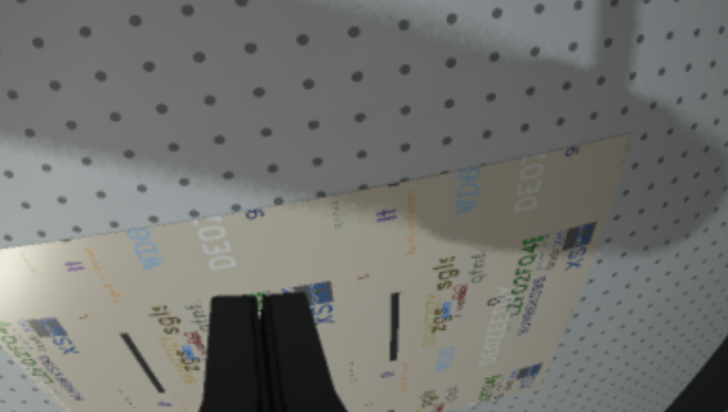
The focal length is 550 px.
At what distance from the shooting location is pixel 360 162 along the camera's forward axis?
0.623ft

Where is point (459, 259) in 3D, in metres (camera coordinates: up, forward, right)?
(-0.023, 0.238, 0.041)

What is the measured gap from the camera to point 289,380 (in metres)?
0.09

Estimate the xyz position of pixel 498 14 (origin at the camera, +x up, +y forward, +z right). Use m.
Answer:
(0.057, 0.162, 0.044)

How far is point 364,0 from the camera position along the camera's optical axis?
0.15m

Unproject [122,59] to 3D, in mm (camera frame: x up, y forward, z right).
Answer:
(42, 144, -69)

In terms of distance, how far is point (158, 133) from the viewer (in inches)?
6.48

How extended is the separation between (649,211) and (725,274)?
0.444ft

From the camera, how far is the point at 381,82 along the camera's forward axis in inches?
6.68

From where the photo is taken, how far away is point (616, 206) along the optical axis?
24.0 cm

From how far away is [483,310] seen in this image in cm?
27.1

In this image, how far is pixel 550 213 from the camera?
231 mm

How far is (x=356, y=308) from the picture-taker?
0.25 meters
